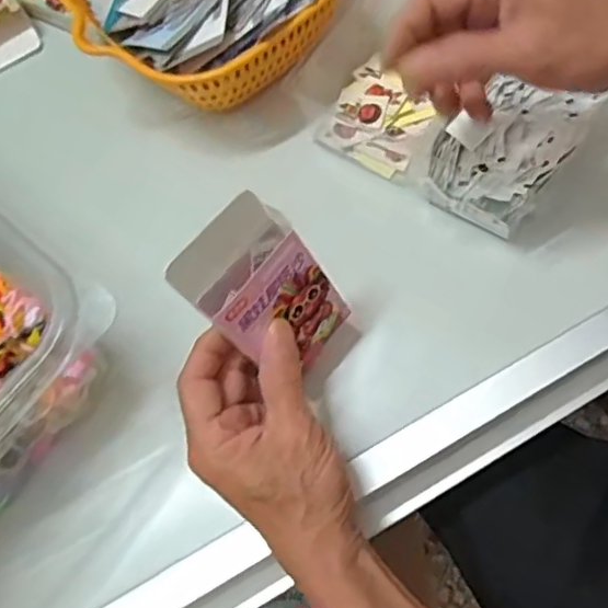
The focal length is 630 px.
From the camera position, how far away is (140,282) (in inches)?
19.19

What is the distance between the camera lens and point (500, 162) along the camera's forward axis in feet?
1.359

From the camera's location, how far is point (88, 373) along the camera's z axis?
0.416 metres

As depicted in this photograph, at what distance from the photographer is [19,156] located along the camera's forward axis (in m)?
0.549

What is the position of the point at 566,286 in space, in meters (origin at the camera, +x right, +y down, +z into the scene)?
(0.216, -0.014, 0.497)

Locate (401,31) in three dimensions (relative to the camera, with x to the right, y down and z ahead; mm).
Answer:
(51, -144, 320)

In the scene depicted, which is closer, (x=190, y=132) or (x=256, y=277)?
(x=256, y=277)

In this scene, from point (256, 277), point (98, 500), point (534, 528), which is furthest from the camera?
point (534, 528)

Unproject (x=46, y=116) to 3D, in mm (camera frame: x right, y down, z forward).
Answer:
(-215, -160, 555)

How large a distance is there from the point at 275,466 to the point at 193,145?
28.3 cm

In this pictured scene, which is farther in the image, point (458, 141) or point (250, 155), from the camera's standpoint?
point (250, 155)

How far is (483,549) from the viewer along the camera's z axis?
0.501 m

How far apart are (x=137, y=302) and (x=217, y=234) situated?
172 mm

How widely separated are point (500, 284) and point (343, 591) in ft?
0.916

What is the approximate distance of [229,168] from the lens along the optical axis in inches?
19.99

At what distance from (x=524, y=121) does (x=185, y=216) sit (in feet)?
0.867

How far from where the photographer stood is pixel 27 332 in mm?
415

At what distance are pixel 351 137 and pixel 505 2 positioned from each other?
0.206 meters

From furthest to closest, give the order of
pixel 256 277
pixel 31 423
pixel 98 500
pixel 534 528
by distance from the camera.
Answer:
pixel 534 528 > pixel 98 500 > pixel 31 423 > pixel 256 277

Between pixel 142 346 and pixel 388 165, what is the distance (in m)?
0.225

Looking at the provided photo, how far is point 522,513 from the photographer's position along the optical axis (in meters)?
0.497

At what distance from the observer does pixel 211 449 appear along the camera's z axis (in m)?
0.360
